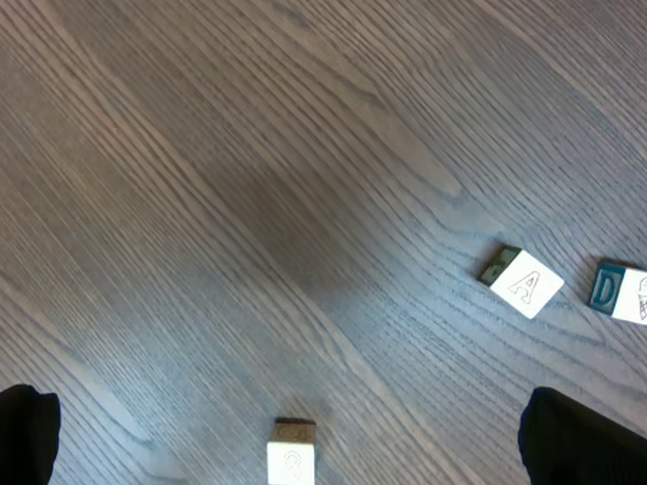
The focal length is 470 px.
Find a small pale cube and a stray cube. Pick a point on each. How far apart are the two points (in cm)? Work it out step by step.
Small pale cube: pixel (634, 293), depth ≈ 26.4 cm
Stray cube: pixel (520, 279), depth ≈ 27.1 cm
Difference across the image ≈ 6.3 cm
Depth difference = 27.1 - 26.4 = 0.7 cm
Straight-line distance = √(difference across the image² + depth difference²) = √(6.3² + 0.7²) = 6.3 cm
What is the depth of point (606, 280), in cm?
27.8
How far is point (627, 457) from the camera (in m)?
0.066
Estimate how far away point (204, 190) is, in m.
0.328
